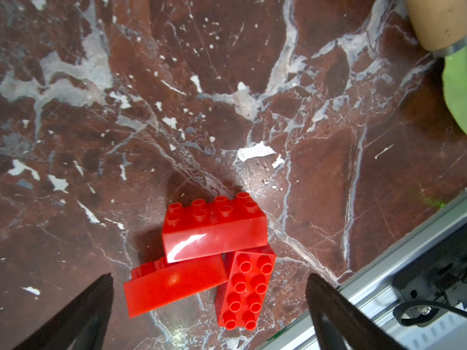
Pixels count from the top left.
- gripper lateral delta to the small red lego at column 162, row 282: Left 2.8 cm
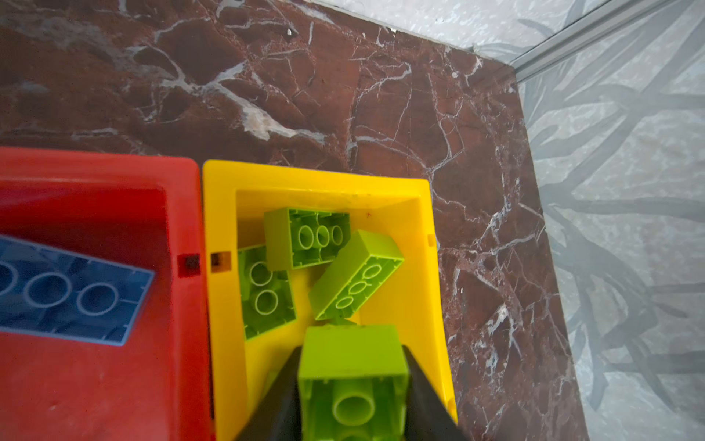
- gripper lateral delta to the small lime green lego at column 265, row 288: Left 4.9 cm
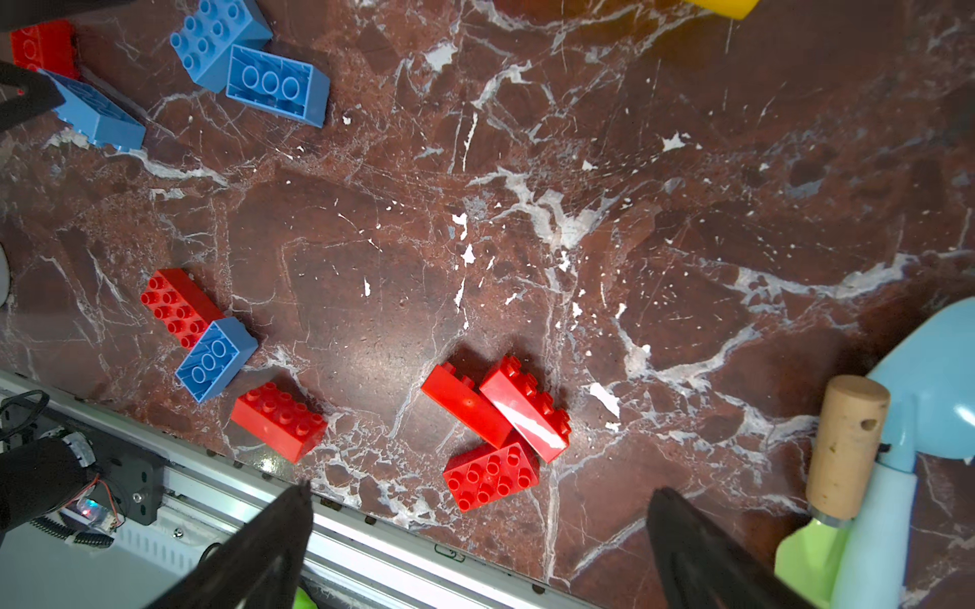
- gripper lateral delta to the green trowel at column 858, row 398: Right 19.8 cm
